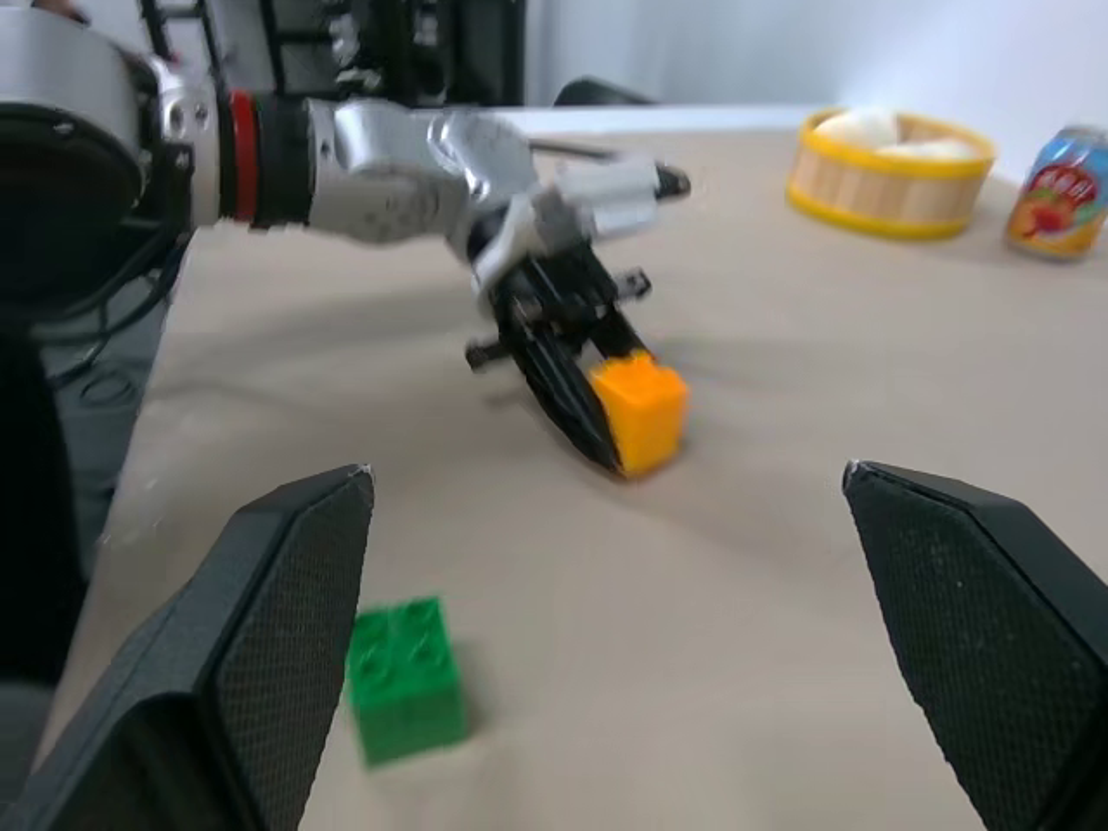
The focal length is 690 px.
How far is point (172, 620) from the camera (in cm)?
6.2
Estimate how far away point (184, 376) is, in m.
0.347
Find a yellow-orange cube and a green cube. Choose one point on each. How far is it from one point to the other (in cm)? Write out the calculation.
Yellow-orange cube: at (639, 411), depth ~ 28.3 cm
Green cube: at (402, 677), depth ~ 18.7 cm
Gap in the image plane ~ 10.7 cm
Depth gap = 28.3 - 18.7 = 9.6 cm
Straight-line distance = sqrt(gap in the image plane**2 + depth gap**2) = sqrt(10.7**2 + 9.6**2) = 14.4 cm
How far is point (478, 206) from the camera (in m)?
0.327
